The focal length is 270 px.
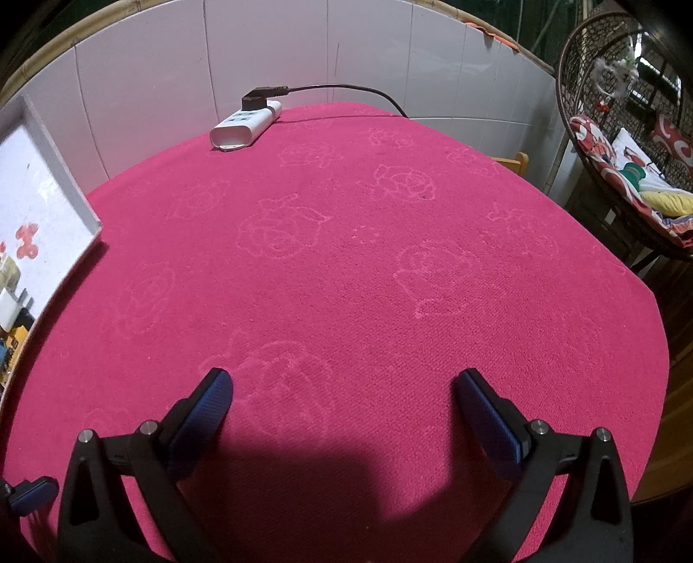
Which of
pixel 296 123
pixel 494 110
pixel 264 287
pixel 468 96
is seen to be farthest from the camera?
pixel 494 110

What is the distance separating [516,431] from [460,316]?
76 mm

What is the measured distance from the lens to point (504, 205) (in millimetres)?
195

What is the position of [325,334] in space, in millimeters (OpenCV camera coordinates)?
(-9, 20, 127)

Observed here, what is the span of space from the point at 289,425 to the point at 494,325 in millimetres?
114

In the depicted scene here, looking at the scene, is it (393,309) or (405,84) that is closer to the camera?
(393,309)

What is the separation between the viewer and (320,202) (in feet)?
0.62

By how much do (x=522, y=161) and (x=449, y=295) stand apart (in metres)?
0.71

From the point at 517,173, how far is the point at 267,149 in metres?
0.69

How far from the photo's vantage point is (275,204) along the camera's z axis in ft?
0.62

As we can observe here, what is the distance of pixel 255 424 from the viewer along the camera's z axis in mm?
100

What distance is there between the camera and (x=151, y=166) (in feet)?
0.85

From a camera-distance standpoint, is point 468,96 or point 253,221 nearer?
point 253,221

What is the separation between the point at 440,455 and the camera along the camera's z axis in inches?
3.62

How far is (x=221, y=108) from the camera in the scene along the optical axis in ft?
0.99

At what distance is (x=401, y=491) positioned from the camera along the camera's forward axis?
0.08 meters

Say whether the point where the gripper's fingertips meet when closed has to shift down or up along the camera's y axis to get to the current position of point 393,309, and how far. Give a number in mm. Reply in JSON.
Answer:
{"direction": "up", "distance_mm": 27}

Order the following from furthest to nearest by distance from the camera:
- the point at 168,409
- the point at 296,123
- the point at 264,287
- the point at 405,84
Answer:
1. the point at 405,84
2. the point at 296,123
3. the point at 264,287
4. the point at 168,409

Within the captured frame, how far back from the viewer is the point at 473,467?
8.7cm

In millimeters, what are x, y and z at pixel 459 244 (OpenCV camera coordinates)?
(77, -32, 164)

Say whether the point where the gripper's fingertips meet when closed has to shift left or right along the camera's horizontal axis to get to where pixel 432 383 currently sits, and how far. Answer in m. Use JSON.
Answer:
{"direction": "right", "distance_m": 0.039}

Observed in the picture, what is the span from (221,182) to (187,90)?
21.9cm

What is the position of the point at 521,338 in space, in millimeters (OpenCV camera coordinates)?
(98, 25, 122)

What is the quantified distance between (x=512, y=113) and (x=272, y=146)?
995mm

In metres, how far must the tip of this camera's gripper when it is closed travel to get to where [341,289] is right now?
0.04

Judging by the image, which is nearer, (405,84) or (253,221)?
(253,221)

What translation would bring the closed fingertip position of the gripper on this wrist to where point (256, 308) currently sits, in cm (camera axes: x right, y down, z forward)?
(-4.7, -2.8, 0.6)
